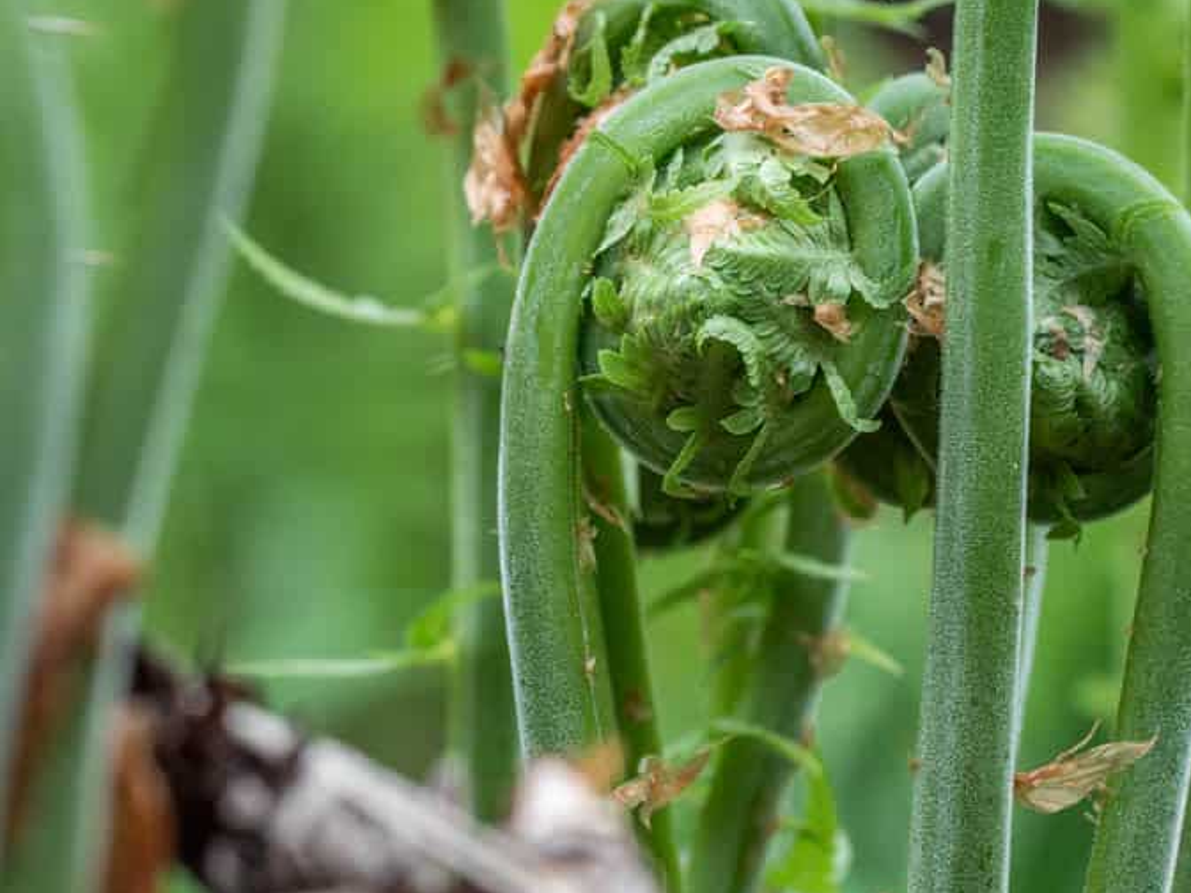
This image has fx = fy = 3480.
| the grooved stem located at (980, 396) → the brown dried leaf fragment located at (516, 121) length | 0.058 m |
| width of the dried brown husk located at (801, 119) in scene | 0.007 m |
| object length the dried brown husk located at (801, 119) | 0.015 m |
